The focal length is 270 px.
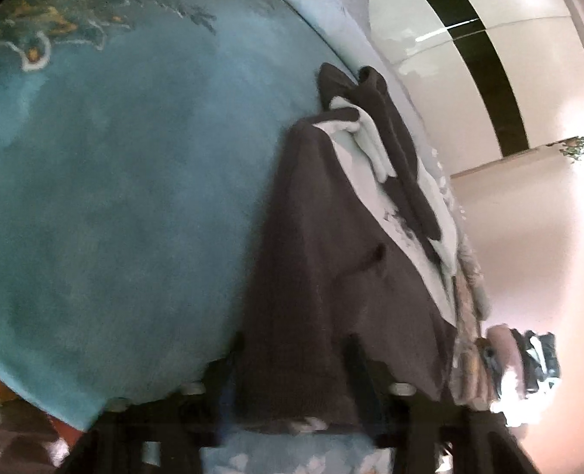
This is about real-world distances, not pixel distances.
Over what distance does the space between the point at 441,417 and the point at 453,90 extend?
2039mm

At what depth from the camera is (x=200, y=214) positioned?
122mm

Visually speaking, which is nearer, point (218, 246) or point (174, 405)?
point (174, 405)

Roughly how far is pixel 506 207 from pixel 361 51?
279.8cm

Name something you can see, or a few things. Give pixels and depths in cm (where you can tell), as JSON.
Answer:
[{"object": "bright pinkish wall", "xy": [570, 267]}, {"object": "teal blanket", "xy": [97, 181], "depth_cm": 8.6}]

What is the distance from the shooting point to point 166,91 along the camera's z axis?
126 mm

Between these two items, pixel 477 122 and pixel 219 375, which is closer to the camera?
pixel 219 375

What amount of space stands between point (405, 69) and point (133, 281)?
1.93 m

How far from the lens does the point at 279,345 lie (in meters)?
0.11

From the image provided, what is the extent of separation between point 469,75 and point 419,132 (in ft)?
4.58

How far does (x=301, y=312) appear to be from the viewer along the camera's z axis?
11.7cm

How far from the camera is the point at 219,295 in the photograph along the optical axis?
0.12m

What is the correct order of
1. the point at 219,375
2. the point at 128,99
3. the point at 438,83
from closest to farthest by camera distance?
the point at 219,375
the point at 128,99
the point at 438,83

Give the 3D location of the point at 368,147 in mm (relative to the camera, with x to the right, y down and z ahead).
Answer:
(78, -94, 255)

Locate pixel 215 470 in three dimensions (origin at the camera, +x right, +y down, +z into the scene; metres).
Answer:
(-0.036, 0.103, 0.080)

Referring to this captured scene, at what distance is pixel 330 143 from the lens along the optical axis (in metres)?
0.20

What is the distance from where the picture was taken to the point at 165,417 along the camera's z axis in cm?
5.8

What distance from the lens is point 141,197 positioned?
3.94 inches
